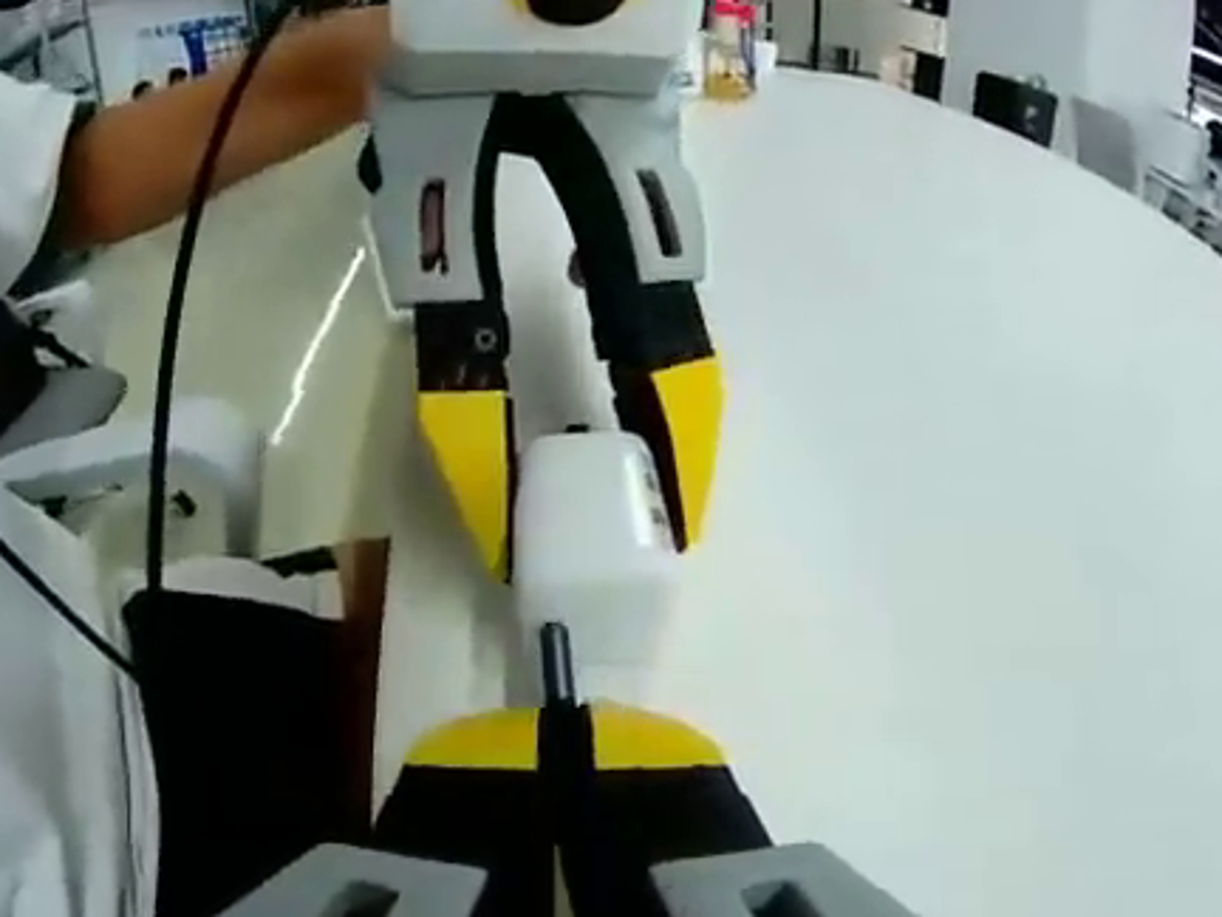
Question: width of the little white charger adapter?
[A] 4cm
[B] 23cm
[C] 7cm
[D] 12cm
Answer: A

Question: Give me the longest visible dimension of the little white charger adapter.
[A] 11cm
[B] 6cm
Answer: B

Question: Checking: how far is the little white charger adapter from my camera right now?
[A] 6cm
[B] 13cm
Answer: B

